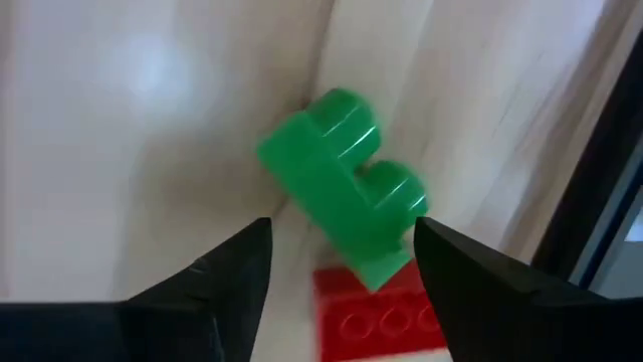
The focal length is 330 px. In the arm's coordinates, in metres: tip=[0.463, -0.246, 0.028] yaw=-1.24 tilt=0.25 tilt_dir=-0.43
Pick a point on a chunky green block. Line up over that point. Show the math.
Chunky green block: at (363, 200)
Spot straight below the gripper: (350, 233)
Error right in the image ≈ 0.004 m
Error up in the image ≈ 0.012 m
Image right, in the arm's axes = (cos(yaw), sin(yaw)) = (cos(-1.24), sin(-1.24)) = (0.325, -0.946)
Image up, in the arm's axes = (-sin(yaw), cos(yaw)) = (0.946, 0.325)
Move = error right · image right + error up · image up = 0.004 · (0.325, -0.946) + 0.012 · (0.946, 0.325) = (0.013, 0.000) m
Target = tip + move = (0.463, -0.246) + (0.013, 0.000) = (0.476, -0.246) m
Length of the move = √(0.013² + 0.000²) = 0.013 m
Lined up before the move (within 0.02 m)? 0.013 < 0.02, so yes
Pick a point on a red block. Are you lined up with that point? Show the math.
Red block: at (380, 323)
Spot straight below the gripper: (350, 233)
Error right in the image ≈ 0.017 m
Error up in the image ≈ -0.043 m
Image right, in the arm's axes = (cos(yaw), sin(yaw)) = (cos(-1.24), sin(-1.24)) = (0.325, -0.946)
Image up, in the arm's axes = (-sin(yaw), cos(yaw)) = (0.946, 0.325)
Move = error right · image right + error up · image up = 0.017 · (0.325, -0.946) + (-0.043) · (0.946, 0.325) = (-0.035, -0.030) m
Target = tip + move = (0.463, -0.246) + (-0.035, -0.030) = (0.428, -0.276) m
Length of the move = √((-0.035)² + (-0.030)²) = 0.046 m
Lined up (within 0.02 m)? 0.046 ≥ 0.02, so no
